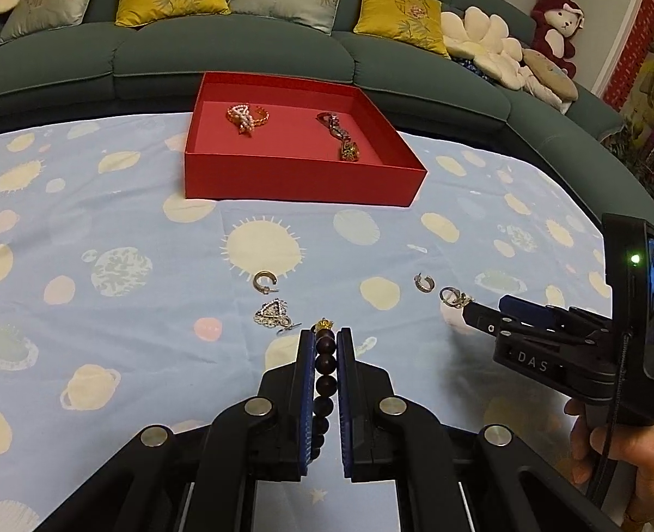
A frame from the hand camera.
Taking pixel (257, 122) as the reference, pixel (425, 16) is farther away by 69.9 cm.
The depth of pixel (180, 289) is 22.9 cm.
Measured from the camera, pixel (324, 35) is 95.1 cm away.
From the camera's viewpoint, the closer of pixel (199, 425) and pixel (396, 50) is pixel (199, 425).
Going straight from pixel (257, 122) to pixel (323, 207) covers 17.6 cm.
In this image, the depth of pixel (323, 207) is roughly 32.8 cm.
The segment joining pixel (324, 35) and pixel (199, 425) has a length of 116.9 cm.
